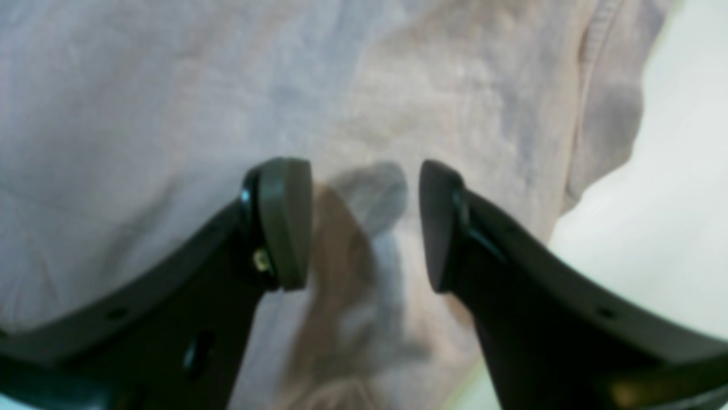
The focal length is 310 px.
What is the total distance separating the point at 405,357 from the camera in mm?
133

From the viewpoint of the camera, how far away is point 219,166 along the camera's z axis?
13.5cm

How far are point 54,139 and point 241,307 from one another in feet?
0.409

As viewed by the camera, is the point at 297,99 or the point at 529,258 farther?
the point at 297,99

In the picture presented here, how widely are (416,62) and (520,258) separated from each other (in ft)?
0.319

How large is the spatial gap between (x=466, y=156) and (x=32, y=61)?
7.55 inches

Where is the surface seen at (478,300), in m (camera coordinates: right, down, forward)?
(0.030, 0.025, 0.082)

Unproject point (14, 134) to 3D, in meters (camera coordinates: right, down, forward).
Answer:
(-0.154, -0.031, 0.134)

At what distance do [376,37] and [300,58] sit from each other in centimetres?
3.4

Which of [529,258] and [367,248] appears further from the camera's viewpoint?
[367,248]

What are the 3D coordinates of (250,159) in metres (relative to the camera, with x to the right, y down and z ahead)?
(-0.049, -0.020, 0.135)

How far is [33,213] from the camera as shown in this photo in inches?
5.30

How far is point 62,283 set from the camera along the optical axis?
136 mm

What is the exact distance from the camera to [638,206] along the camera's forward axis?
0.441ft

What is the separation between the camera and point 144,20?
0.431 feet

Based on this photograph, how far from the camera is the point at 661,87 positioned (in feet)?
0.434

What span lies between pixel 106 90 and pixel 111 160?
0.099ft

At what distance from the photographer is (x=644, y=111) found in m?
0.132

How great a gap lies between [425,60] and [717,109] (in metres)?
0.130

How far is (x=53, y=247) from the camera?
0.443ft

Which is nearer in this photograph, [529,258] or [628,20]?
[529,258]
